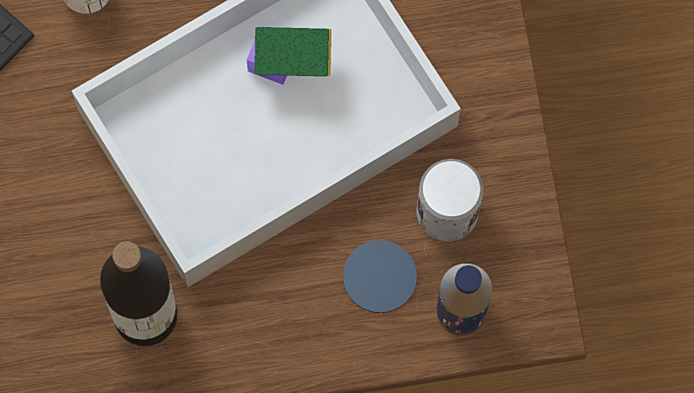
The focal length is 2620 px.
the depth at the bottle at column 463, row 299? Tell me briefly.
Approximately 2.97 meters.

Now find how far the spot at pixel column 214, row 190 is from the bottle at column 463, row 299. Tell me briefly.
Estimated: 0.36 meters.

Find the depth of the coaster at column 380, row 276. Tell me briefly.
Estimated at 3.12 meters.

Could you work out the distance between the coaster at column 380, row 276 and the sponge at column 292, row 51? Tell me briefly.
About 0.29 meters, straight-line.

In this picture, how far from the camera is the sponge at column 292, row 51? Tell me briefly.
The sponge at column 292, row 51 sits about 3.10 meters away.

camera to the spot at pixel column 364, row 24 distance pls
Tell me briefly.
Depth: 3.20 meters.

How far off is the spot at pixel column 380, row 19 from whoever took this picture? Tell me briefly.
Its depth is about 3.19 meters.

